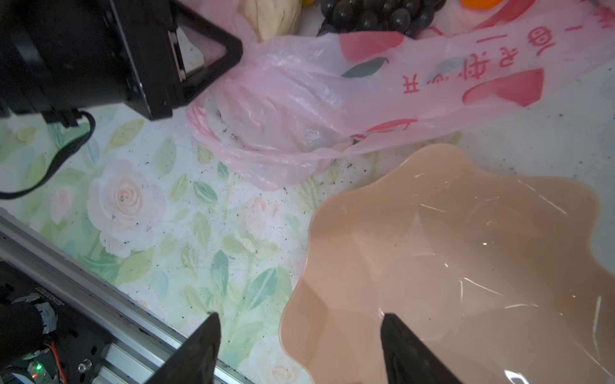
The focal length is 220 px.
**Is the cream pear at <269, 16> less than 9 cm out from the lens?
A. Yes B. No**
B

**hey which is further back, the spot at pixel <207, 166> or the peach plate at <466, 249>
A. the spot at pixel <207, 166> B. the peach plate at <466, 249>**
A

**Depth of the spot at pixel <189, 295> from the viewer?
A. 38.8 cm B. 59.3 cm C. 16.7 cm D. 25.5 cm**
D

